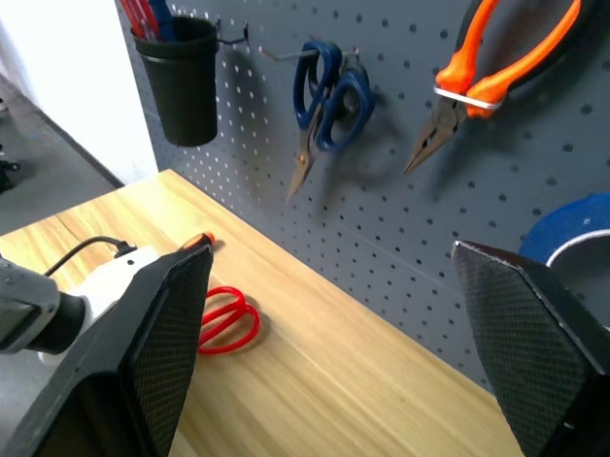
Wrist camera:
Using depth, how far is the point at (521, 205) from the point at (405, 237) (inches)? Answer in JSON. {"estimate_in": 5.1}
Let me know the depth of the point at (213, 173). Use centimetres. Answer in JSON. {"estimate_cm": 63.5}
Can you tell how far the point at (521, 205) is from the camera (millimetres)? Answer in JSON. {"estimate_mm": 282}
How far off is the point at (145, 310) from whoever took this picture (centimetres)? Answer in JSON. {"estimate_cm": 6.6}
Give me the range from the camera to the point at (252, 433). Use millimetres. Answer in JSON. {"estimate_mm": 353}
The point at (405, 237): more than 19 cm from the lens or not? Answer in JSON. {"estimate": true}
